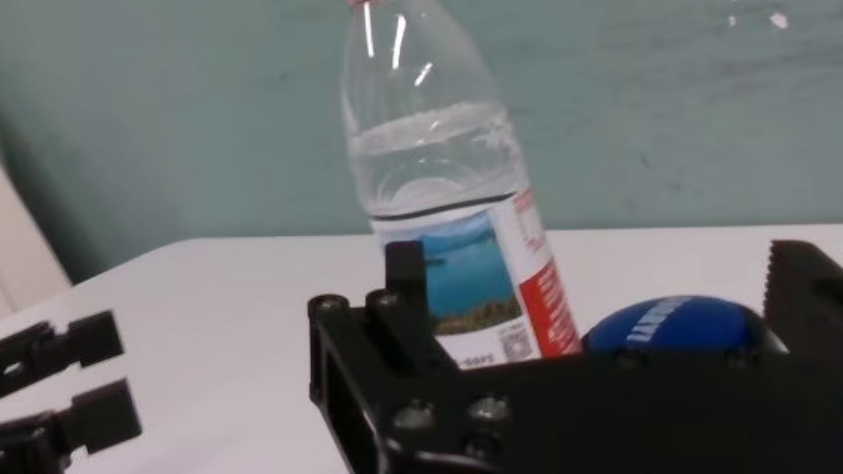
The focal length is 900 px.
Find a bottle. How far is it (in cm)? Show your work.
Location: (437, 168)
Edge pixels: (354, 180), (511, 127)
Size in pixels = √((511 - 354)² + (180 - 127)²) = 166 px
True size ≈ 6.1 cm
Distance from the camera = focal length × true size / size in pixels = 900 × 6.1 / 166 = 33.1 cm
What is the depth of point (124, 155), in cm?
111.4
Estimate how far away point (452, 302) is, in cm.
31.9
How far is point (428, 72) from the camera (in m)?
0.323
